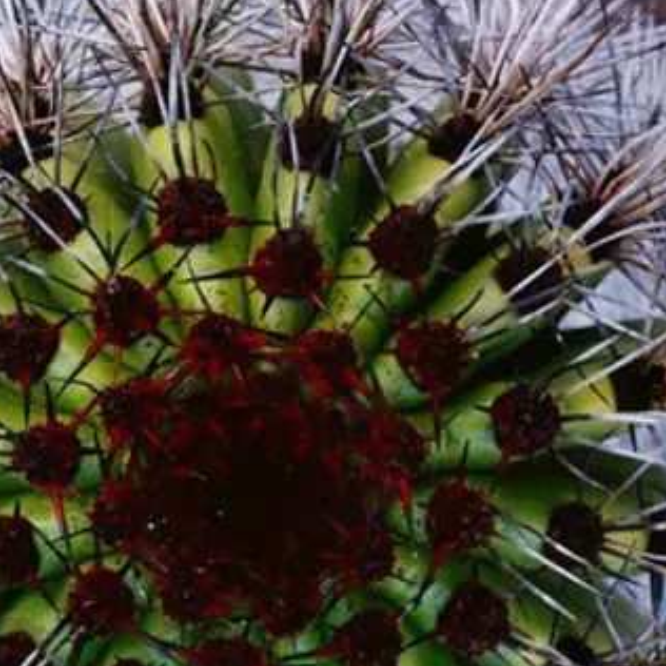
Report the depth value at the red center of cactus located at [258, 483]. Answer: 12.1 inches
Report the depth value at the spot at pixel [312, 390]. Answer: 12.0 inches
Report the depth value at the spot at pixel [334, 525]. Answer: 12.0 inches
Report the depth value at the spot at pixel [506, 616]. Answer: 12.1 inches
